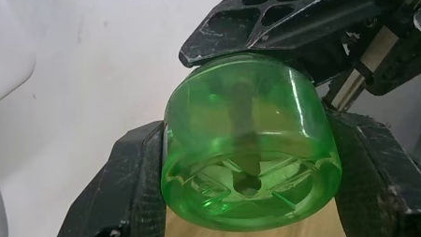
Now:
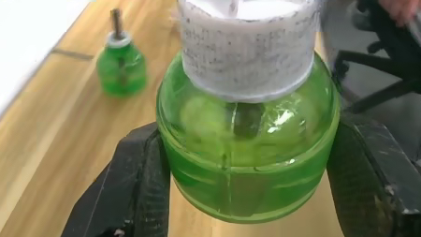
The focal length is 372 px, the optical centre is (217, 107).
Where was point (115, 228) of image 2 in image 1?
on the gripper
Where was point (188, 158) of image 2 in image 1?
moved
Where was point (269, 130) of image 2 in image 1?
moved
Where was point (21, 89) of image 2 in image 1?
hidden
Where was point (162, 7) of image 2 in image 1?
hidden
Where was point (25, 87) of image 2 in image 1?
hidden
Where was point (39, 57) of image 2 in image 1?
hidden
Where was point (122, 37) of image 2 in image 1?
hidden
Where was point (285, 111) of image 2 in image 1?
moved
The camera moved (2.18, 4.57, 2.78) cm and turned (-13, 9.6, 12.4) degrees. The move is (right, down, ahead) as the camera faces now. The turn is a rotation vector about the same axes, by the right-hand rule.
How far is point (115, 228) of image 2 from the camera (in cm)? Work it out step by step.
Match in image 1: it moves with the camera, so can't triangulate
Depth ~ 6.0 cm
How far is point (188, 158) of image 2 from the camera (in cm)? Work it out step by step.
Match in image 1: it moved, so can't triangulate
Depth ~ 7.8 cm
